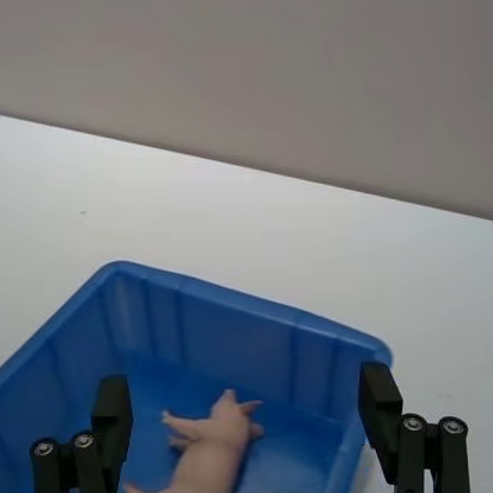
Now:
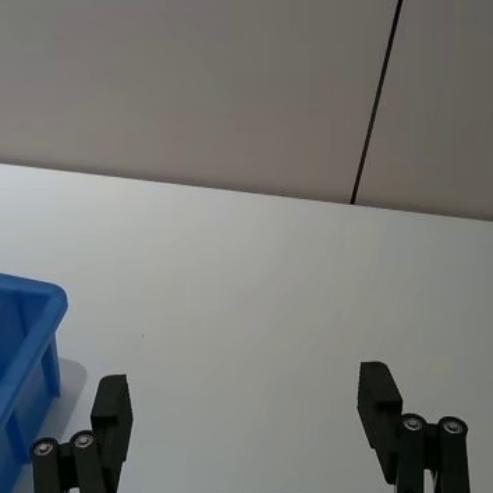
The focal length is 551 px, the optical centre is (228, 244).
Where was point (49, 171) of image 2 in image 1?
[321, 186]
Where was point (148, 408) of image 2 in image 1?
hidden
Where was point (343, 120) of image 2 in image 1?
out of view
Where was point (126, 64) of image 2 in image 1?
[428, 80]
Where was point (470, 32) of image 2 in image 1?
out of view
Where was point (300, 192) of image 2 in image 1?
out of view
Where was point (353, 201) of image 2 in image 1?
out of view
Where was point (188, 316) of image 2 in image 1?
out of view
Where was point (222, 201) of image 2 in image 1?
out of view
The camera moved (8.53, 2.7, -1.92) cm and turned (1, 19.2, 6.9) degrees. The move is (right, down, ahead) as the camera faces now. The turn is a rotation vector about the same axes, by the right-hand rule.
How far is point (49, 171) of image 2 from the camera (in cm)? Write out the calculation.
Same point in image 1: (321, 186)
Lens distortion: small
Corrected for the turn = (321, 186) rotated by (-1, -19.2, -6.9) degrees = (128, 196)
Parallax in x = 128 - 49 = 79 px
Pixels from centre = 128 - 228 = -100 px
Depth = (focal length * move right - pixels from centre * move ahead) / parallax = (551 * 8.53 - (-100) * (-1.92)) / 79 = (4700.03 - 192) / 79 = 4508.03 / 79 = 57.1 cm
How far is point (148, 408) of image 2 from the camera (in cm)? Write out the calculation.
Same point in image 1: hidden, so can't triangulate
Depth: about 33.8 cm
